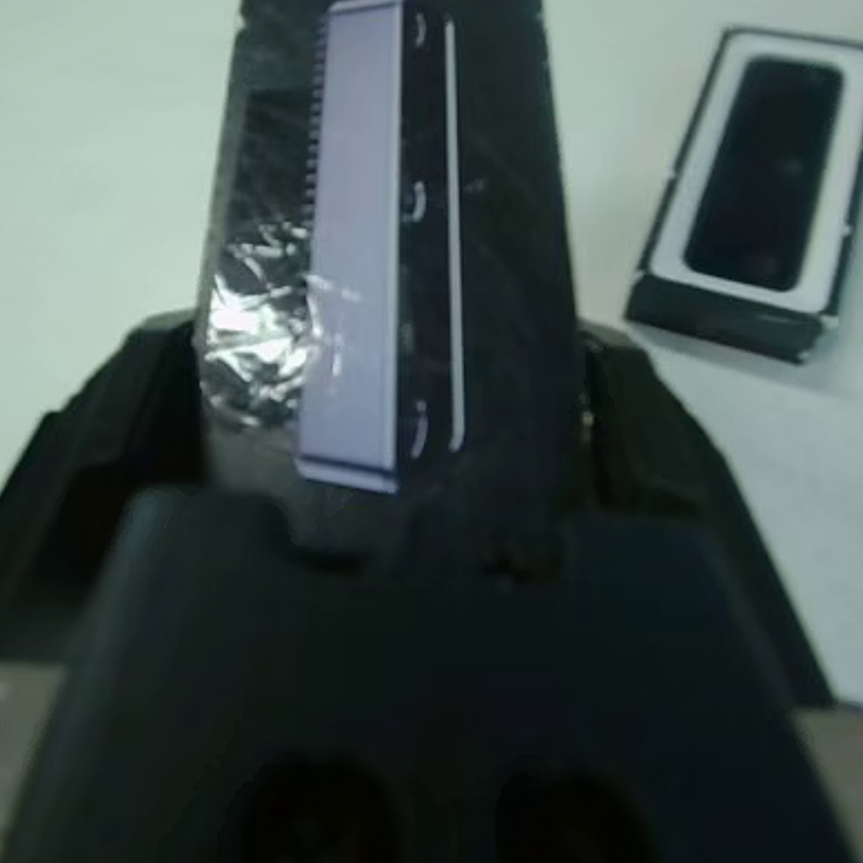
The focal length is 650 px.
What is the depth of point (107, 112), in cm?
30.1
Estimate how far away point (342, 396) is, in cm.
8.9
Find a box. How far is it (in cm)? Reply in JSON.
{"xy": [702, 160], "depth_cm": 19.6}
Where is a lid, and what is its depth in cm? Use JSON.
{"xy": [380, 227], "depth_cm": 9.7}
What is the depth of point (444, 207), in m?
0.10
